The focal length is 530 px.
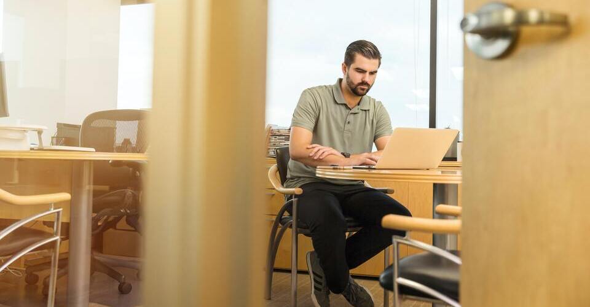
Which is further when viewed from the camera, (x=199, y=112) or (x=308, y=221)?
(x=308, y=221)

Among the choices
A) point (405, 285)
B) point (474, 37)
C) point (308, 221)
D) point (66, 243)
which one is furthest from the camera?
point (66, 243)

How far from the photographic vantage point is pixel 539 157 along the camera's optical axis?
45 centimetres

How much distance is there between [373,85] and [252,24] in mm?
3541

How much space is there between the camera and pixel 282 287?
330 cm

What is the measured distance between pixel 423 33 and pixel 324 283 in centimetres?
217

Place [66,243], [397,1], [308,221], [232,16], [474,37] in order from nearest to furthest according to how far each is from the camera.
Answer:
[474,37] → [232,16] → [308,221] → [66,243] → [397,1]

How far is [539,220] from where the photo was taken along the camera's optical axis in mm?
449

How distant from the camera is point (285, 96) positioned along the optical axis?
4.33 m

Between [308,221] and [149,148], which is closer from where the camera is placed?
[149,148]

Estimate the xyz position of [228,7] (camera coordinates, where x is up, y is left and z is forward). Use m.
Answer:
(0.15, 0.07, 0.56)

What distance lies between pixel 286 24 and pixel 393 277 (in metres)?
3.16

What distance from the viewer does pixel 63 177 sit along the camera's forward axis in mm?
3117

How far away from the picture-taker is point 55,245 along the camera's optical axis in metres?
2.13

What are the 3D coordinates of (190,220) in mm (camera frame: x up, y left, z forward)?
(-67, 103, 527)

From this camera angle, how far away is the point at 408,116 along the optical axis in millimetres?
3973

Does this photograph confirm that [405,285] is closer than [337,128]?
Yes

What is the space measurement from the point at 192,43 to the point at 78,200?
2.46 meters

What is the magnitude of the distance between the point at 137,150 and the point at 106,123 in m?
0.42

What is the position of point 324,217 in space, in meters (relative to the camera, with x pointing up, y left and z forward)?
(-0.29, -0.13, 2.45)

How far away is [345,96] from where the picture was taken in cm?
296

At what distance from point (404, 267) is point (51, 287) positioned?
149 centimetres

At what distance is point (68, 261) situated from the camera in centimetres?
279
